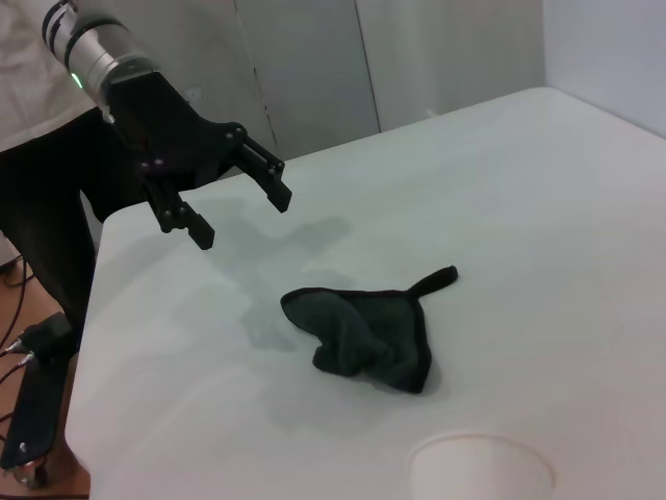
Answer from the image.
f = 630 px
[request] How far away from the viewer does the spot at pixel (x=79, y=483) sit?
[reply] 1401 millimeters
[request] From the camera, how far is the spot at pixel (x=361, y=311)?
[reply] 491 millimeters
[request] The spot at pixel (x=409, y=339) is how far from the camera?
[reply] 450 millimeters
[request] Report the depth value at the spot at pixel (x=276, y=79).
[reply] 1958 millimeters
